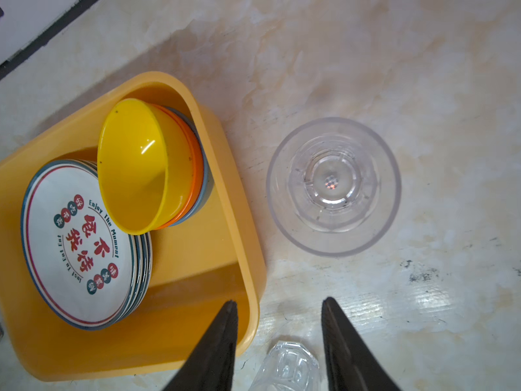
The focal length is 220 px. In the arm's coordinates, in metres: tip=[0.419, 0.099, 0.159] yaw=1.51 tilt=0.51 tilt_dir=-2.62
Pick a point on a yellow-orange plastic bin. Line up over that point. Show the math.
Yellow-orange plastic bin: pixel (208, 259)
Where the gripper would land: (317, 230)
Error right in the image ≈ -0.133 m
Error up in the image ≈ -0.042 m
Image right, in the arm's axes = (cos(yaw), sin(yaw)) = (cos(1.51), sin(1.51)) = (0.061, 0.998)
Image up, in the arm's axes = (-sin(yaw), cos(yaw)) = (-0.998, 0.061)
Move = error right × image right + error up × image up = -0.133 × (0.061, 0.998) + (-0.042) × (-0.998, 0.061) = (0.034, -0.135) m
New position = tip + move = (0.419, 0.099) + (0.034, -0.135) = (0.453, -0.036) m
Length of the move = √(0.034² + (-0.135)²) = 0.139 m
Lined up before the move (within 0.02 m)? 0.139 ≥ 0.02, so no
